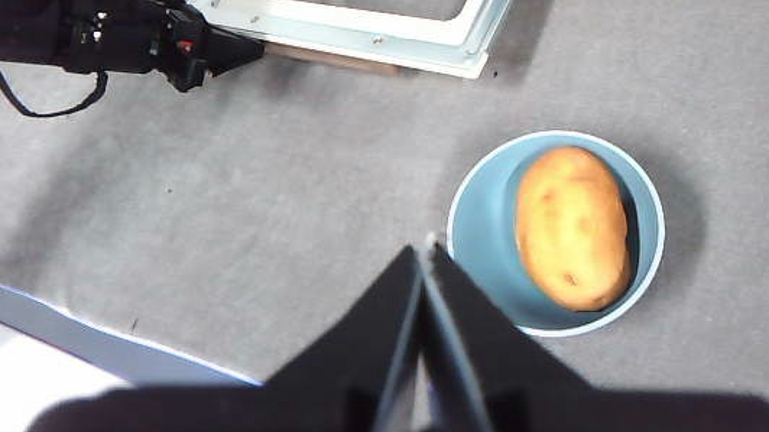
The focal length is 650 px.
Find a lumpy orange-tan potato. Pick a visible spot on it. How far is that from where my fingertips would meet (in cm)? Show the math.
Where the fingertips would meet: pixel (427, 259), depth ≈ 13.4 cm
Lumpy orange-tan potato: pixel (574, 227), depth ≈ 35.7 cm
Forward = object depth − fingertip depth = 35.7 − 13.4 = 22.3 cm
Right of the fingertips ≈ 8.1 cm
Down from the fingertips ≈ 2.6 cm
Total distance = √(forward² + right² + down²) = √(22.3² + 8.1² + 2.6²) = 23.9 cm
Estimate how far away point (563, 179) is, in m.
0.37
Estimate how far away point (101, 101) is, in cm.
62.6
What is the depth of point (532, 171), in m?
0.39
